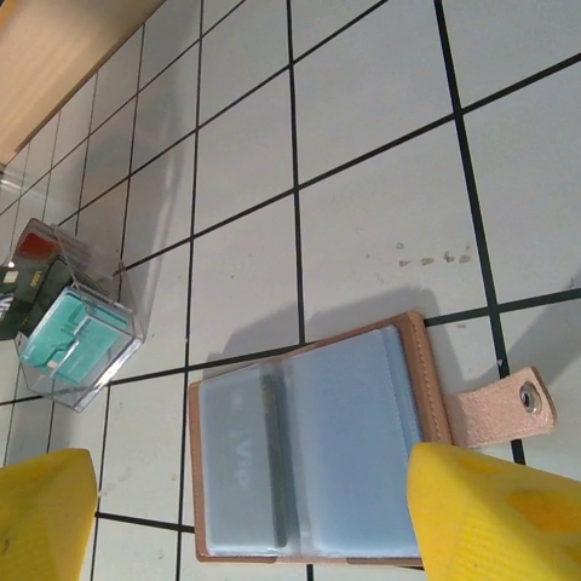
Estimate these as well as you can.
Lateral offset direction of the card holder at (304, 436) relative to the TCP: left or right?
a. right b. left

a.

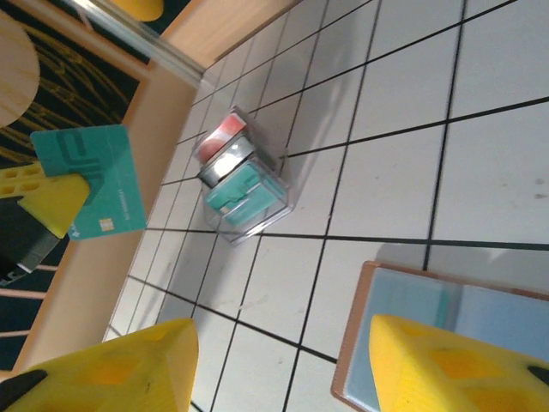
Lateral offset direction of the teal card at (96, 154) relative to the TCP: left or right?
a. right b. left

b.

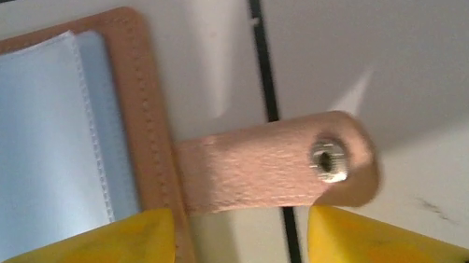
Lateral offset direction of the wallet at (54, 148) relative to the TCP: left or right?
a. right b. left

b.

